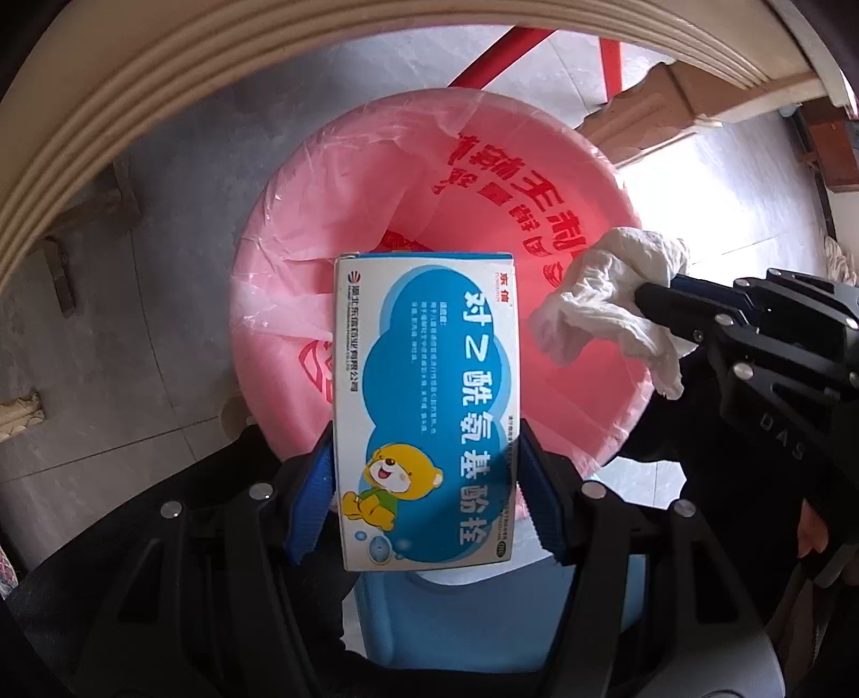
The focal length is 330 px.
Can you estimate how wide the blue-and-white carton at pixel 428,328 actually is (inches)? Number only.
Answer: 2.3
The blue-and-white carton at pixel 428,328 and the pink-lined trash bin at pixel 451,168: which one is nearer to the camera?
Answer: blue-and-white carton
